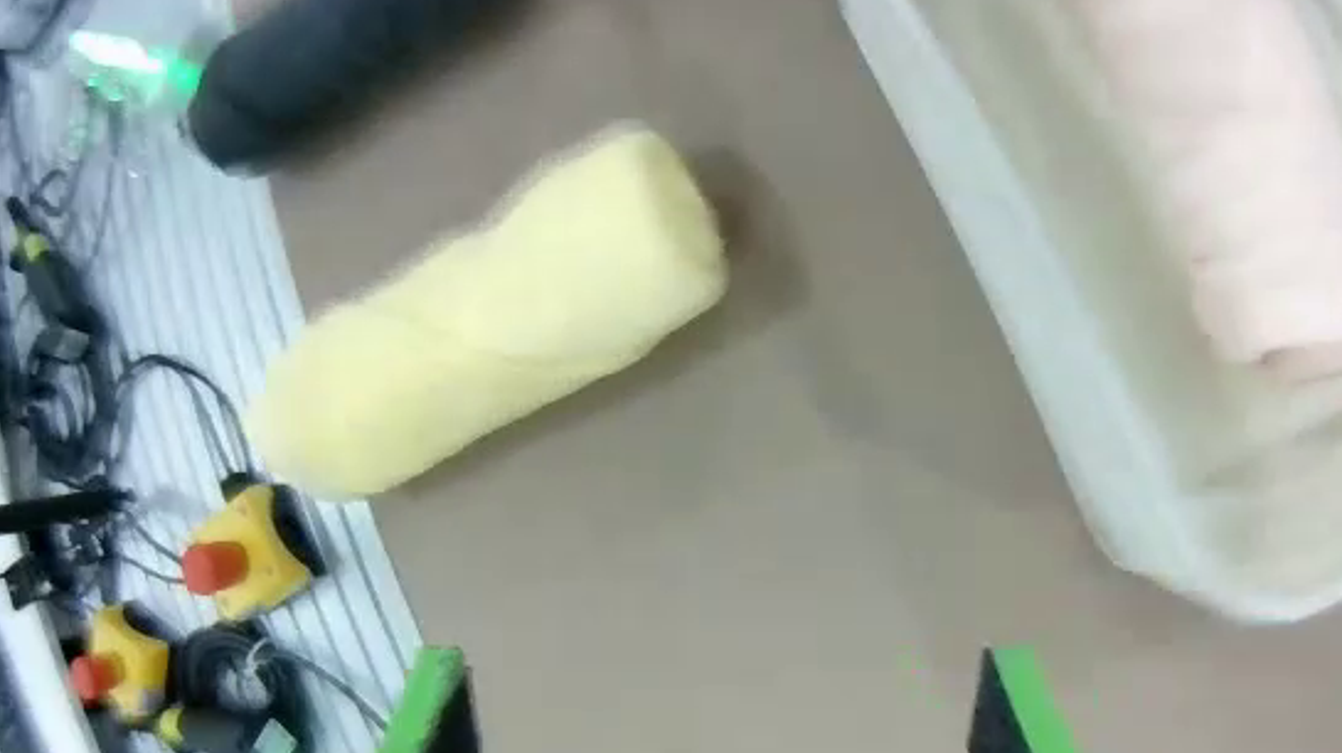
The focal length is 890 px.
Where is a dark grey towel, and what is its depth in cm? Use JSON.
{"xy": [358, 15], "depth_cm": 34.2}
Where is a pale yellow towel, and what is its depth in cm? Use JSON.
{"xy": [481, 348], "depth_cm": 33.2}
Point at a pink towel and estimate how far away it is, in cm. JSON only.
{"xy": [1220, 116], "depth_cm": 25.1}
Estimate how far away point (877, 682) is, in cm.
37.0
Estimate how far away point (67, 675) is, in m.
0.69
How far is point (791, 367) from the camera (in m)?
0.37
